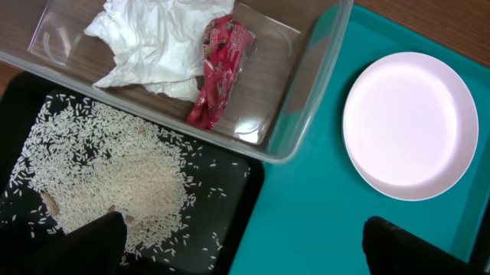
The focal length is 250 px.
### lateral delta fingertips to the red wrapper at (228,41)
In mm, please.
18 left

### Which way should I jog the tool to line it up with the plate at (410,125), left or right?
right

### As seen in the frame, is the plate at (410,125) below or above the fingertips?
above

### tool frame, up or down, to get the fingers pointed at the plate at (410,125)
down

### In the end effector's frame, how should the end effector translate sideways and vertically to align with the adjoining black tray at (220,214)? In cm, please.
3.1 left and 14.2 down

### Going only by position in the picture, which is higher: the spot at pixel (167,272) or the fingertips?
the fingertips

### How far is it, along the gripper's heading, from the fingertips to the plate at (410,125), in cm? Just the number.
23.1

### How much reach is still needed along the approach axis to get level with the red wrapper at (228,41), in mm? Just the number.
208

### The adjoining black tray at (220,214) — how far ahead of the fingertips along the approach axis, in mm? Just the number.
157

